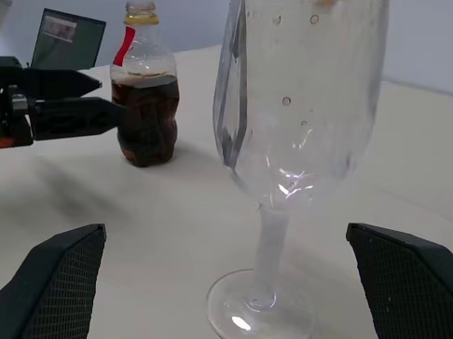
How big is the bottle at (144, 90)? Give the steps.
Real size ≈ 16.0 cm
Endpoints: (135, 2), (153, 164)
Size in pixels = √((153 − 135)² + (164 − 2)²) = 163 px
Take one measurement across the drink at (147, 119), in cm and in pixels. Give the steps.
Real size ≈ 9.4 cm
Endpoints: (144, 78), (152, 164)
Size in pixels = √((152 − 144)² + (164 − 78)²) = 86 px
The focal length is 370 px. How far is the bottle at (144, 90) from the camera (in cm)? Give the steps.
Depth = focal length × real size ÷ size in pixels = 370 × 16.0 ÷ 163 = 36.3 cm
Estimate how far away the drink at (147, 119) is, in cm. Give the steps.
Depth = focal length × real size ÷ size in pixels = 370 × 9.4 ÷ 86 = 40.4 cm
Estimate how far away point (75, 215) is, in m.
0.338
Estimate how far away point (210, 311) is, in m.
0.248
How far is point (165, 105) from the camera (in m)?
0.381
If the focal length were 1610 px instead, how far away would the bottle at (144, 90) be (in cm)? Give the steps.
Depth = focal length × real size ÷ size in pixels = 1610 × 16.0 ÷ 163 = 158.0 cm
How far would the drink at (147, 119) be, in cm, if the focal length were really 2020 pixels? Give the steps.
Depth = focal length × real size ÷ size in pixels = 2020 × 9.4 ÷ 86 = 220.8 cm
